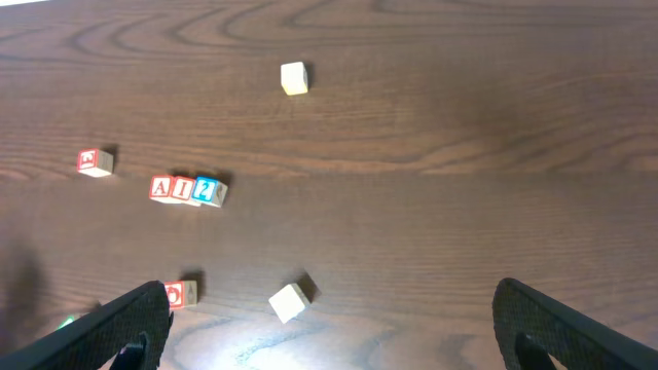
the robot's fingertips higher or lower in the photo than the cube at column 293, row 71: lower
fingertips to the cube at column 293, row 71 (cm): 40
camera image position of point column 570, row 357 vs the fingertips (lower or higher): lower
